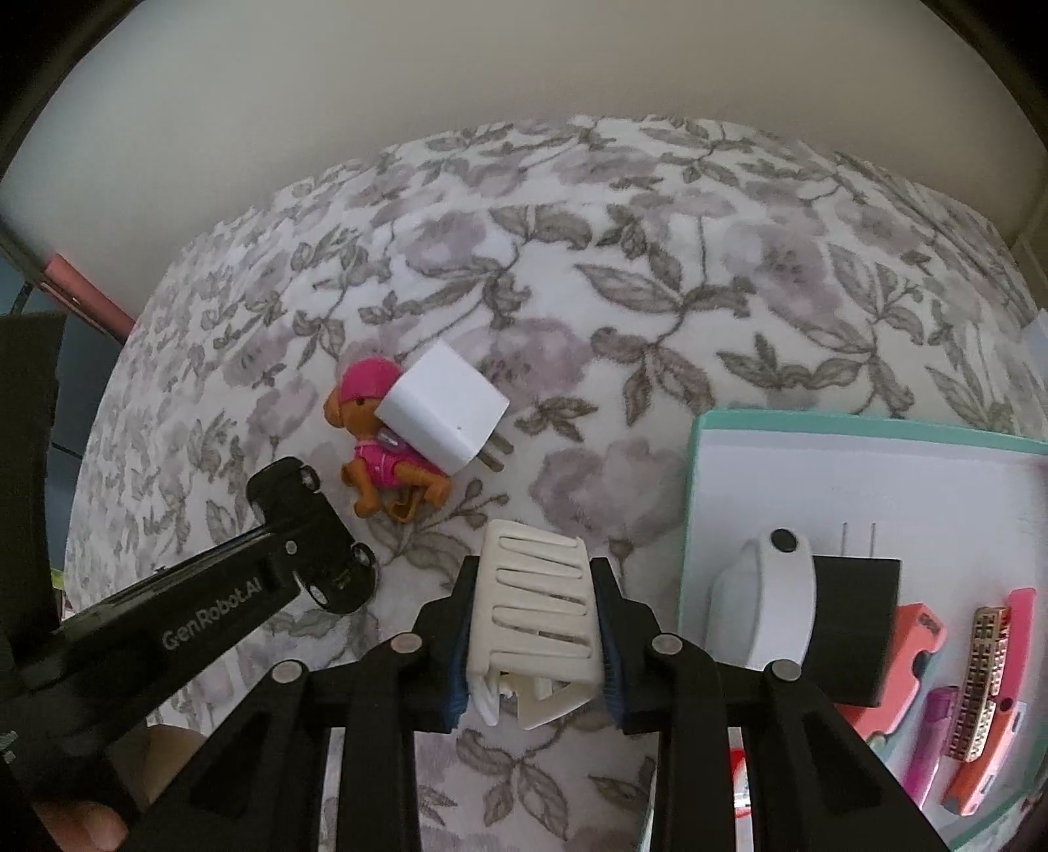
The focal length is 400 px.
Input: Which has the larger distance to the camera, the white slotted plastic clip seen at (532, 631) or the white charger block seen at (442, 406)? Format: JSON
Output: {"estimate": "white charger block"}
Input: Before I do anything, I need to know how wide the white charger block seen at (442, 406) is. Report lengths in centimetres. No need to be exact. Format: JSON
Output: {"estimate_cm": 4}
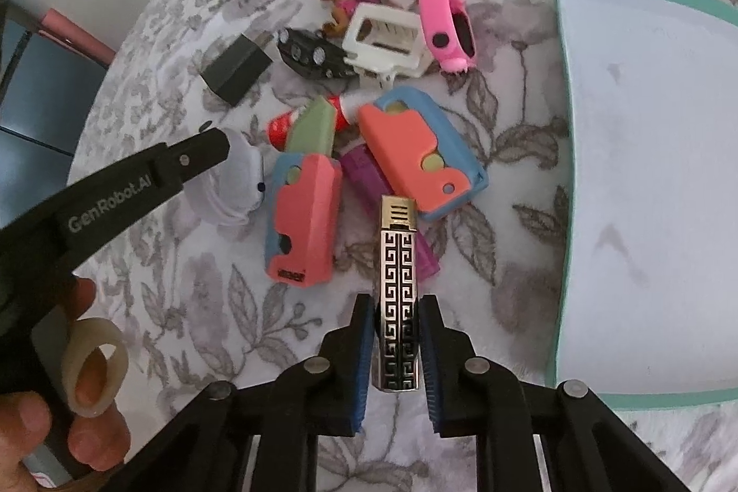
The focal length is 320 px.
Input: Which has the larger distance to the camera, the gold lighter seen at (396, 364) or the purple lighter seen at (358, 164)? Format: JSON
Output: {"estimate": "purple lighter"}
